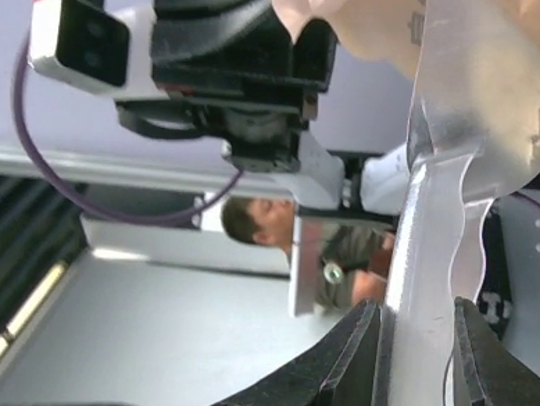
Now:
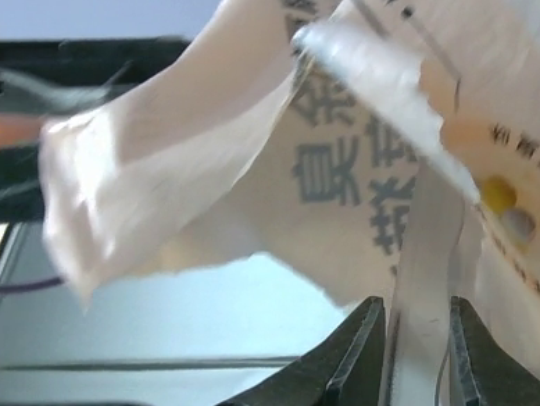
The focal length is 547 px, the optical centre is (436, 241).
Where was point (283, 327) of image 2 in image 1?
out of view
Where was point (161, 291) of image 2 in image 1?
out of view
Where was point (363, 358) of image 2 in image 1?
on the gripper
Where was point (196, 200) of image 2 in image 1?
out of view
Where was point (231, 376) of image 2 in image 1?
out of view
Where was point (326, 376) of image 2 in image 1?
on the gripper
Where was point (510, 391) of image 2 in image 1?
on the gripper
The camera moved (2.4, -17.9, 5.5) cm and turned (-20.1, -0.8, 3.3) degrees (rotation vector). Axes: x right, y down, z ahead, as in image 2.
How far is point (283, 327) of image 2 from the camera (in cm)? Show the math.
In image 1: out of view, so can't triangulate
Estimated depth ≈ 274.5 cm
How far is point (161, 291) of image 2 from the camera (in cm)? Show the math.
In image 1: out of view, so can't triangulate
Estimated depth ≈ 276.3 cm
